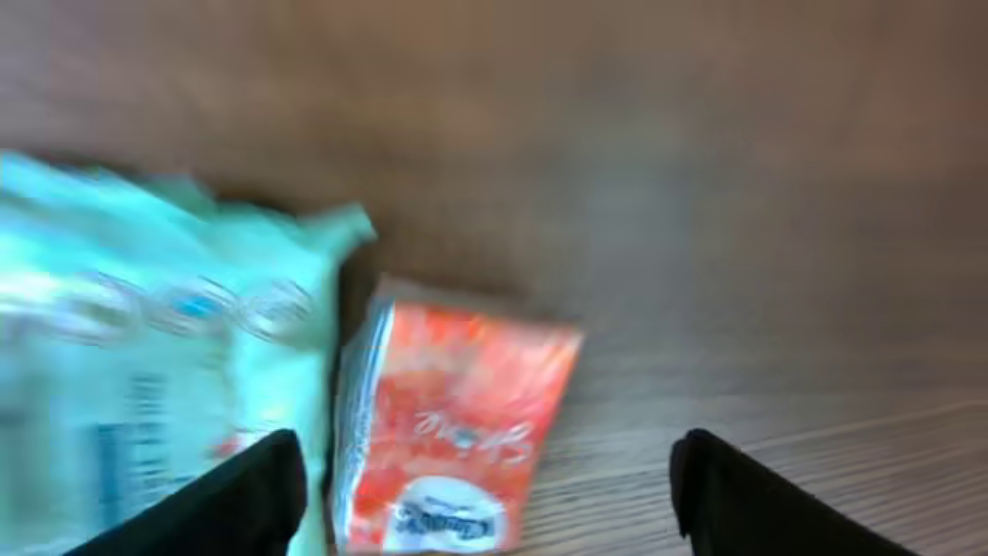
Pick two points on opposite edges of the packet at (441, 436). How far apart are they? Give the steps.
Physical size ~ 5.5 cm
Edges: (337, 416), (537, 455)
Size in the image = sqrt((537 - 337)**2 + (455 - 416)**2) = 204 px
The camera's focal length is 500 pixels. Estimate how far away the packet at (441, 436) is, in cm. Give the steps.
Depth = focal length * physical size / size in the image = 500 * 5.5 / 204 = 13.5 cm
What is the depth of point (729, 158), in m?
0.17
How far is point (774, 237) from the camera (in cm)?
18.6
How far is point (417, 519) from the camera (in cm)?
13.4
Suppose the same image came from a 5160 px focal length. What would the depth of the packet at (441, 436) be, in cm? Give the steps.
Depth = focal length * physical size / size in the image = 5160 * 5.5 / 204 = 139.1 cm
